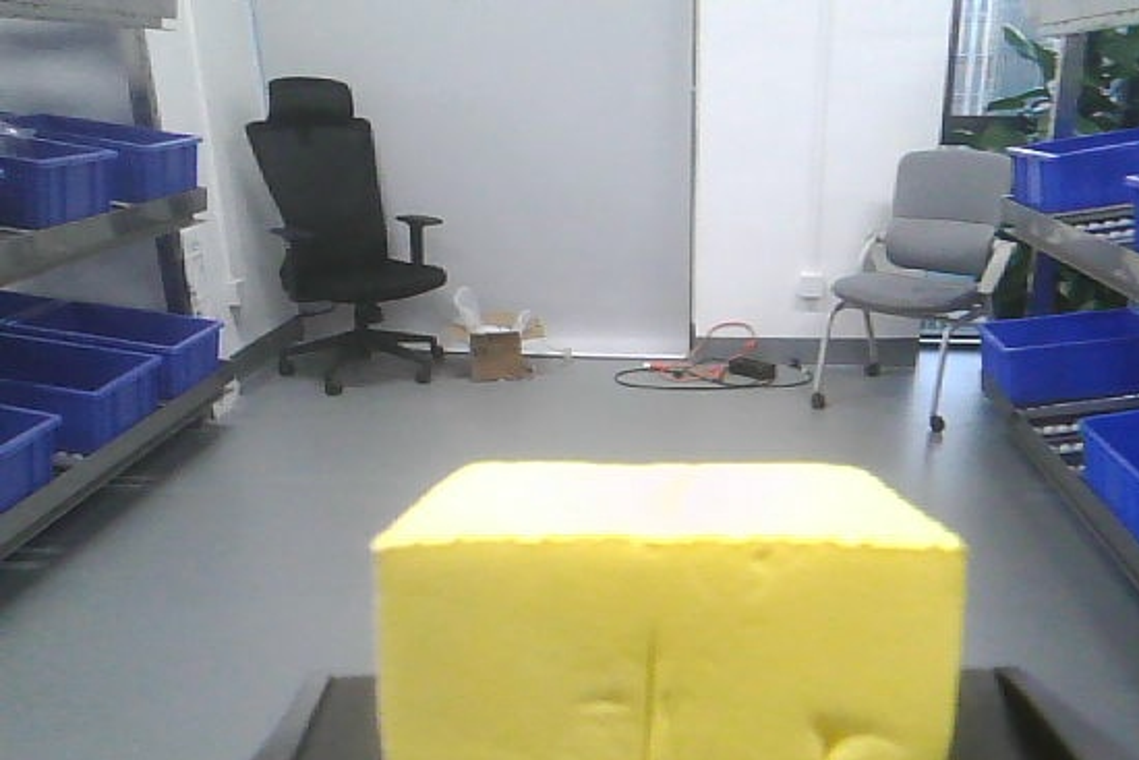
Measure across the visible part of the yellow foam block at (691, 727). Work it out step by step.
Physical span ≈ 4.8 cm
Edges: (382, 727), (953, 727)
Span in the image = 953 − 382 = 571 px
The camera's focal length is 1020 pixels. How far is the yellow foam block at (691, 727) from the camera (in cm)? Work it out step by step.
Distance from the camera = focal length × physical span / span in the image = 1020 × 4.8 / 571 = 8.6 cm
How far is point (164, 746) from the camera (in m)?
1.80
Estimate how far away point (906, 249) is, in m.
3.66
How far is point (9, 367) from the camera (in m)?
2.69
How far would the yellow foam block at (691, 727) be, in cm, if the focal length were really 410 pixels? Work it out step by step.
Distance from the camera = focal length × physical span / span in the image = 410 × 4.8 / 571 = 3.4 cm
